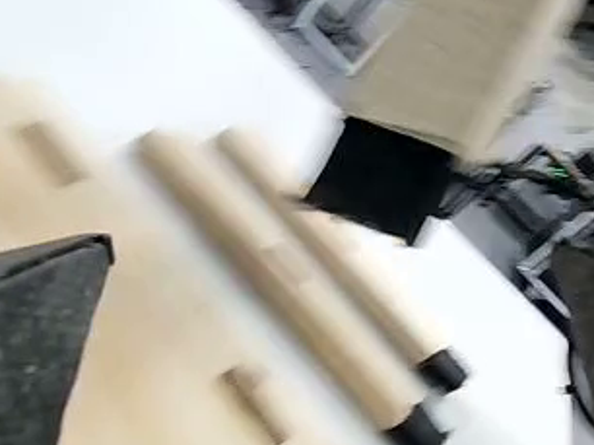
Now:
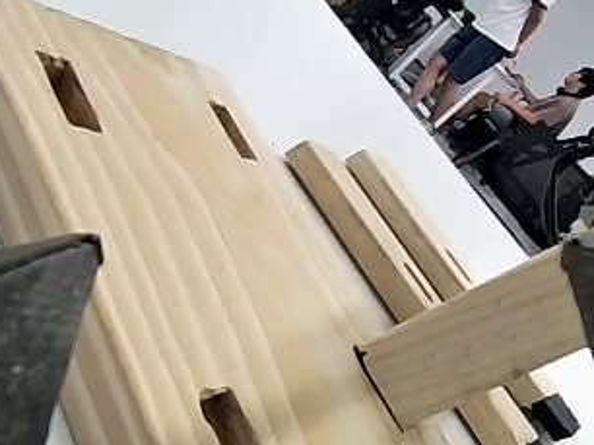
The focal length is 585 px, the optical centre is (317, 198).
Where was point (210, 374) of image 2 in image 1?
out of view
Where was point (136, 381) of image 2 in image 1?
out of view
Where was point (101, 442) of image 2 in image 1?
out of view
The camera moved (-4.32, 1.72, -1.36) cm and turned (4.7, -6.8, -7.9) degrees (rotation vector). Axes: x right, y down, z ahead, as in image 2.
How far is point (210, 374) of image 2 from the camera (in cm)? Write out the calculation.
In image 1: out of view, so can't triangulate
Depth by eye ≈ 16.7 cm
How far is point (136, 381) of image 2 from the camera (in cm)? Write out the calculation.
In image 1: out of view, so can't triangulate
Depth by eye ≈ 14.8 cm
